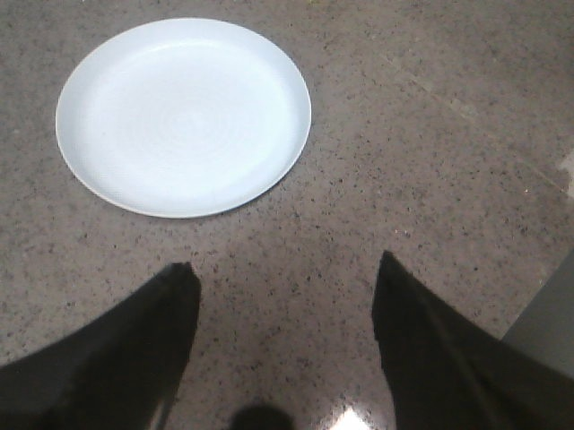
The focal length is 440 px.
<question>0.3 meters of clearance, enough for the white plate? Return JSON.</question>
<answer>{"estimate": true}</answer>
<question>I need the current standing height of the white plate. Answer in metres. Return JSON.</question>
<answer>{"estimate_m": 0.017}</answer>
